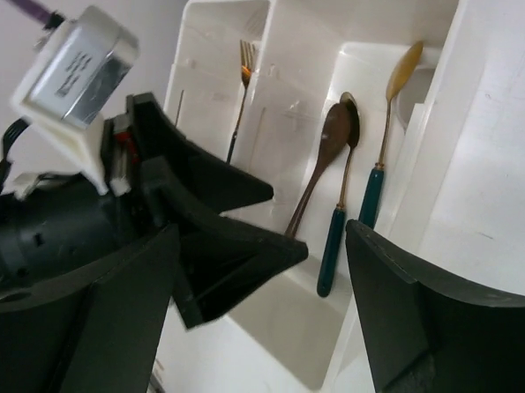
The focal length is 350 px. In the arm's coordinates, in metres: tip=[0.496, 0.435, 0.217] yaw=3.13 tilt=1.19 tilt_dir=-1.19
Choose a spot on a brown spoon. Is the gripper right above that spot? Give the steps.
Brown spoon: at (336, 129)
Going straight down, the gripper lands at: (416, 230)
Error right in the picture ≈ -0.056 m
Error up in the picture ≈ 0.089 m
Picture right, in the arm's axes = (cos(yaw), sin(yaw)) = (cos(3.13), sin(3.13)) = (-1.000, 0.012)
Picture up, in the arm's axes = (-sin(yaw), cos(yaw)) = (-0.012, -1.000)
Move = error right × picture right + error up × picture up = -0.056 × (-1.000, 0.012) + 0.089 × (-0.012, -1.000) = (0.055, -0.090) m
Target = tip + move = (0.496, 0.435) + (0.055, -0.090) = (0.551, 0.345) m
Length of the move = √(0.055² + (-0.090)²) = 0.105 m
Lined up (within 0.02 m)? 0.105 ≥ 0.02, so no
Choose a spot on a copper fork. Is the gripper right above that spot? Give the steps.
Copper fork: at (248, 49)
Going straight down, the gripper lands at: (416, 230)
Error right in the picture ≈ -0.178 m
Error up in the picture ≈ 0.216 m
Picture right, in the arm's axes = (cos(yaw), sin(yaw)) = (cos(3.13), sin(3.13)) = (-1.000, 0.012)
Picture up, in the arm's axes = (-sin(yaw), cos(yaw)) = (-0.012, -1.000)
Move = error right × picture right + error up × picture up = -0.178 × (-1.000, 0.012) + 0.216 × (-0.012, -1.000) = (0.175, -0.218) m
Target = tip + move = (0.496, 0.435) + (0.175, -0.218) = (0.671, 0.217) m
Length of the move = √(0.175² + (-0.218)²) = 0.280 m
Lined up (within 0.02 m)? 0.280 ≥ 0.02, so no
